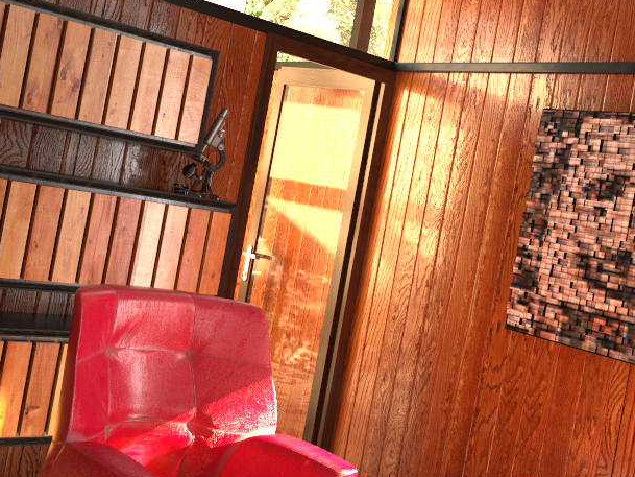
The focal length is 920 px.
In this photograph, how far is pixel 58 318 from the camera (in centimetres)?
339

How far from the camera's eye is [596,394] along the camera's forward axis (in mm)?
3295

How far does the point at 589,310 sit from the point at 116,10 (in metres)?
2.05

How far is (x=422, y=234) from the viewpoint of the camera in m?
4.06

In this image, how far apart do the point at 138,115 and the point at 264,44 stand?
33.3 inches

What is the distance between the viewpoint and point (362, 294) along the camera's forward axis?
4.33m

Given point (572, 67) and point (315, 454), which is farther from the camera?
point (572, 67)

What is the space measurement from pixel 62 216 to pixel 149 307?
0.77m

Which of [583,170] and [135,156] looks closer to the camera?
[583,170]

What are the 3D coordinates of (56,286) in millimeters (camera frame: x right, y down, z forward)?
(-869, 158, 3156)

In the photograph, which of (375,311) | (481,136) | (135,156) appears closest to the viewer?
(135,156)

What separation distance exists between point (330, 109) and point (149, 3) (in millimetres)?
1250

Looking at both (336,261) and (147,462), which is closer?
(147,462)

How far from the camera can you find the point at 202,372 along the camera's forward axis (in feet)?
8.42

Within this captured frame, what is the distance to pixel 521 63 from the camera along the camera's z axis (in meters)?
3.70

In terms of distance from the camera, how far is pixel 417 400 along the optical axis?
13.1 feet

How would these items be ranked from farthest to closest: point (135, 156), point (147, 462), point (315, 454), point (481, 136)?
point (481, 136) → point (135, 156) → point (147, 462) → point (315, 454)

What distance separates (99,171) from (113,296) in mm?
1184

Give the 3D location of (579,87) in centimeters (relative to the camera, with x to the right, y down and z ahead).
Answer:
(101, -58, 349)

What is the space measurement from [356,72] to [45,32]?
1.58 m

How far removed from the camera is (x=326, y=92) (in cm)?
454

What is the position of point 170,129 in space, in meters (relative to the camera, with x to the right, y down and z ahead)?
(-0.52, -0.38, 3.29)

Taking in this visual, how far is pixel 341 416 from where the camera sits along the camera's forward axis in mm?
4351
